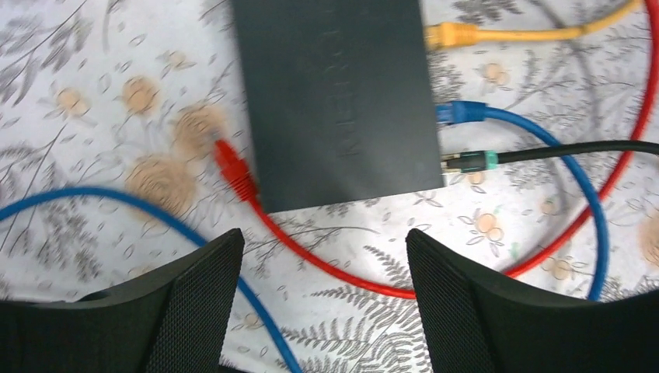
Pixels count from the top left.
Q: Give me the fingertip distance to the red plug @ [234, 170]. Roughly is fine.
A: About 3 inches
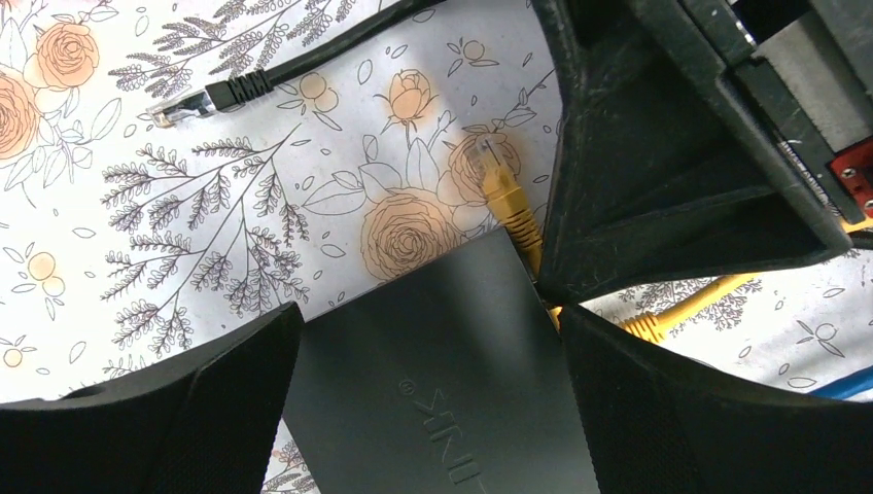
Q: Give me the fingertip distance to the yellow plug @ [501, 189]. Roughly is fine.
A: About 2 inches
